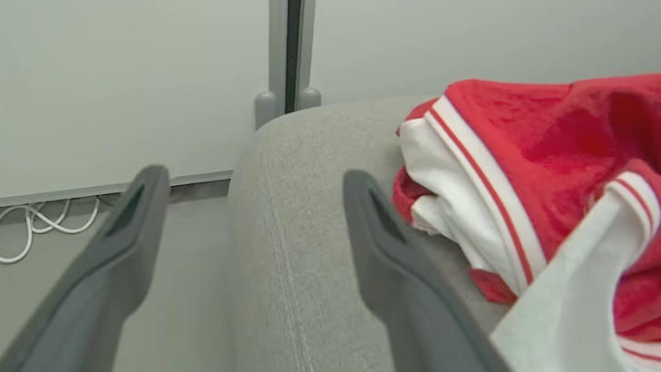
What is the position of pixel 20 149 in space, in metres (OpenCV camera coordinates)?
(-0.526, -0.060, 0.675)

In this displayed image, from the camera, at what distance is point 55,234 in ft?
2.514

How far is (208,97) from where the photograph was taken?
28.78 inches

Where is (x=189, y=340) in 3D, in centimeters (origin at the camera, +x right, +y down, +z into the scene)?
(-20.6, 22.7, 63.8)

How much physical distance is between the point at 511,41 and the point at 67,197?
0.869 metres

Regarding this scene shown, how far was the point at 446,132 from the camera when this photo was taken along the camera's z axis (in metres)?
0.298

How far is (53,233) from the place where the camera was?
0.765 meters

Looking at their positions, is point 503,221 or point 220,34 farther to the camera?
point 220,34

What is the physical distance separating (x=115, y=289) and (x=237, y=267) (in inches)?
13.36

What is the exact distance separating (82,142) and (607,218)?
740mm

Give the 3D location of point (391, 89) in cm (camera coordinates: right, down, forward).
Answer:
(10.9, -18.0, 83.9)

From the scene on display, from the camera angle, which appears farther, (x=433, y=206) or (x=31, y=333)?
(x=433, y=206)

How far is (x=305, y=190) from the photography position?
38.5 centimetres

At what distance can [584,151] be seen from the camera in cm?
28.2

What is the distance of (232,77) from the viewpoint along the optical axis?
725 millimetres

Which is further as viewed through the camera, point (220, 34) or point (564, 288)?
point (220, 34)

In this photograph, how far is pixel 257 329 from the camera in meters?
0.325

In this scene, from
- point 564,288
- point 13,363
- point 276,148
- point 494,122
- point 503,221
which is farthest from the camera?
point 276,148

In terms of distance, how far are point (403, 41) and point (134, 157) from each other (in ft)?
1.697

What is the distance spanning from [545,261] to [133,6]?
2.005 ft

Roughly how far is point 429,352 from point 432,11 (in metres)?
0.778

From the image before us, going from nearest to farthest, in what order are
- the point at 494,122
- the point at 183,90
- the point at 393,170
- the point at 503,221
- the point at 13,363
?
the point at 13,363
the point at 503,221
the point at 494,122
the point at 393,170
the point at 183,90

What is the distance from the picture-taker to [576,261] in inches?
8.56
